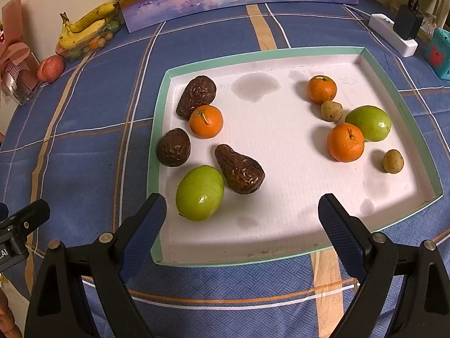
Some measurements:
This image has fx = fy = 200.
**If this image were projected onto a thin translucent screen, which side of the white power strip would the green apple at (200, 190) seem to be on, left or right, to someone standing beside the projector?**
left

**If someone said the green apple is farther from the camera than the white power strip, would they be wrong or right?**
wrong

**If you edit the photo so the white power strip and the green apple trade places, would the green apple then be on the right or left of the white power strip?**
right

